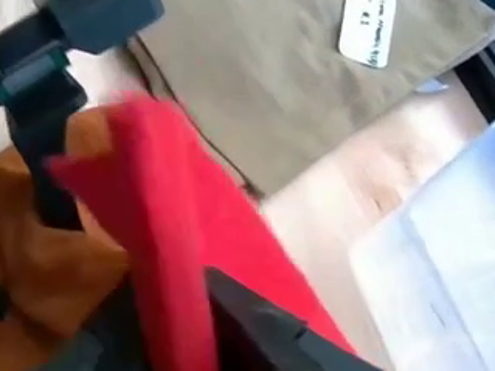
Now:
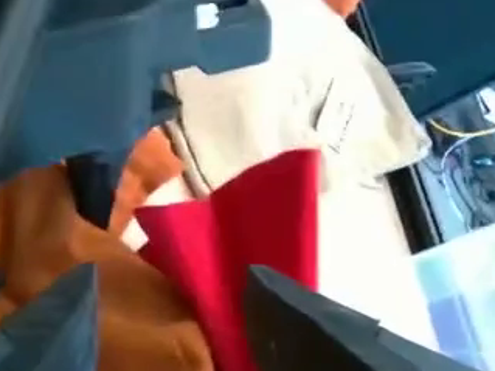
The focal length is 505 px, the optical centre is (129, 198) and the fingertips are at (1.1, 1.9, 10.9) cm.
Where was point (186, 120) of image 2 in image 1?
[173, 86]
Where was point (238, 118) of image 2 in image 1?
[233, 65]
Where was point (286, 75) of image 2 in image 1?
[280, 4]
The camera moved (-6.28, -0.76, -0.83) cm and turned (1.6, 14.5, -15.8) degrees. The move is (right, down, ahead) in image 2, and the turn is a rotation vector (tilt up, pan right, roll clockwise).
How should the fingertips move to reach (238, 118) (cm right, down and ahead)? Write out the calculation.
Same point in image 1: (233, 65)
Lens distortion: small
Corrected for the turn = (233, 65) rotated by (-1.6, -14.5, 15.8) degrees = (134, 98)
Shift in x = 134 − 238 = -104 px
Pixels from centre = 134 − 129 = 5 px
Depth = (focal length × move right − pixels from centre × move ahead) / shift = (505 × (-6.28) − 5 × (-0.83)) / (-104) = (-3171.4 − (-4.15)) / (-104) = -3167.25 / (-104) = 30.5 cm
Right of the camera = (x − centre x) × depth / focal length = (238 − 129) × 30.5 / 505 = 6.6 cm
Down from the camera = (y − centre y) × depth / focal length = (118 − 198) × 30.5 / 505 = -4.8 cm
From the fingertips = (right, down, depth) − fingertips = (6.6, -4.8, 30.5) − (1.1, 1.9, 10.9) = (5.5, -6.7, 19.6) cm
Between the fingers? no
